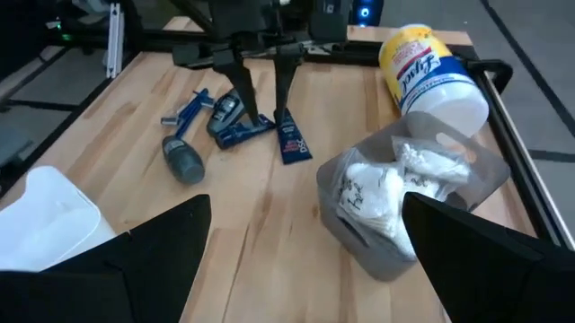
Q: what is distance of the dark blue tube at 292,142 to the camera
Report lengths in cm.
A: ~46.1 cm.
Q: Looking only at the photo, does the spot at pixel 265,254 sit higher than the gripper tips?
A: No.
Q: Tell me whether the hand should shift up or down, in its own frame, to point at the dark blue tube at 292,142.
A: Down.
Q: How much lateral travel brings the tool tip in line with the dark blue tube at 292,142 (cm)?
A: 0.1 cm left.
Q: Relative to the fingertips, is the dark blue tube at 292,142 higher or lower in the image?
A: Higher.
